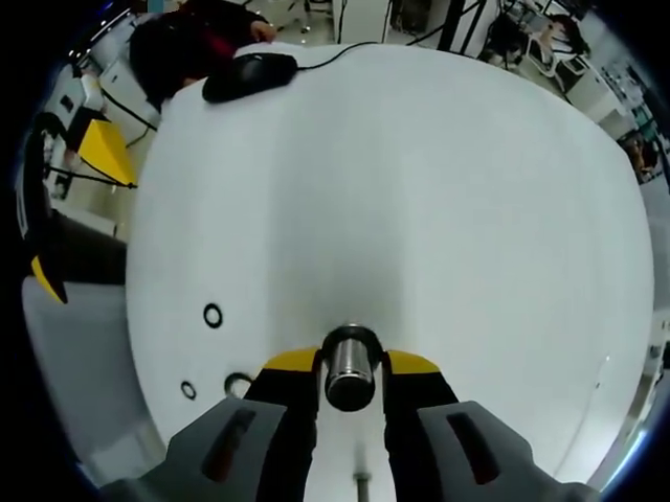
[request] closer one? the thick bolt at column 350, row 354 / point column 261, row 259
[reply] thick bolt at column 350, row 354
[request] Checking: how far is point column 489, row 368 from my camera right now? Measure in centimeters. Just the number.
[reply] 12.6
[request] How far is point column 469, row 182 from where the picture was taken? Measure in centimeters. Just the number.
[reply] 14.8
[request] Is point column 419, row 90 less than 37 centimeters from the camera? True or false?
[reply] true
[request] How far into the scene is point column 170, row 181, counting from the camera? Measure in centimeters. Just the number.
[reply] 16.2
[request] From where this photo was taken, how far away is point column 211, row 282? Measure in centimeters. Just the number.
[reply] 14.5
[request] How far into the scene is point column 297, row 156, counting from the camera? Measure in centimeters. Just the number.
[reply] 15.6
